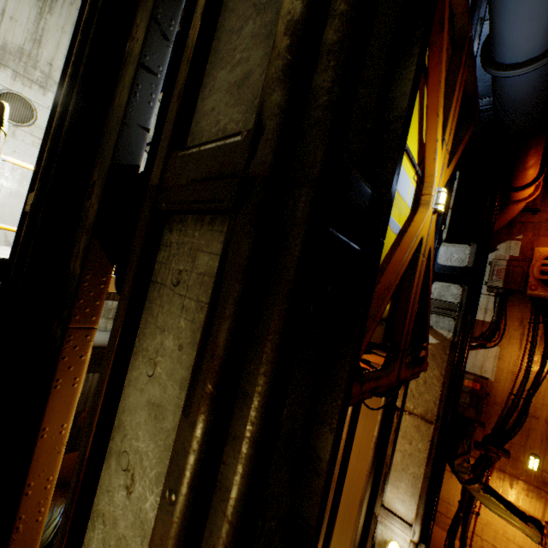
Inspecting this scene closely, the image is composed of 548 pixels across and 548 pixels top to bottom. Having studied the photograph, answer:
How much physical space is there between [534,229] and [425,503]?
207 inches

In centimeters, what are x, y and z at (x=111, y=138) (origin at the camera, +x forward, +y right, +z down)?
(261, -155, -129)

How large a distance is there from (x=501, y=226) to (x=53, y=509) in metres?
13.3

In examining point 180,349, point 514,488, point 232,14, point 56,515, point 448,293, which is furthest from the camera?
point 56,515

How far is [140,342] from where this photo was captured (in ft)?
3.01

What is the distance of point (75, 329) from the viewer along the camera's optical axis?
2486 mm

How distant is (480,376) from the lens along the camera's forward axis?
5.34 metres

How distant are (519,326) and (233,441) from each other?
6.68m

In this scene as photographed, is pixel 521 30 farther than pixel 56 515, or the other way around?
pixel 56 515

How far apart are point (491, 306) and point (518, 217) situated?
190 cm

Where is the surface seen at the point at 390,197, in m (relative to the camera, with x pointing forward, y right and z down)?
(0.89, 0.38, -0.25)

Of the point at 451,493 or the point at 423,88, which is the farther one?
the point at 451,493

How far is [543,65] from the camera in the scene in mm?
2299

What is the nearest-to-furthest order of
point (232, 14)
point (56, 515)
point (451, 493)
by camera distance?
point (232, 14) < point (451, 493) < point (56, 515)

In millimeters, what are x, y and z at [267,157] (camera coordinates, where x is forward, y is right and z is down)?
(603, -14, -255)

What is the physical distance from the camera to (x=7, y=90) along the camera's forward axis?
668cm

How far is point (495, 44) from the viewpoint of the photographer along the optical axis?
7.66 feet

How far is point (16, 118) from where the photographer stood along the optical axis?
689 cm

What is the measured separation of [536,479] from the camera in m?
4.74

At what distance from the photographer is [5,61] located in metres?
6.64

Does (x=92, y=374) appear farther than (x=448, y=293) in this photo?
Yes

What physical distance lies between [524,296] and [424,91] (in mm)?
5048

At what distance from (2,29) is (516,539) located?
1504 centimetres
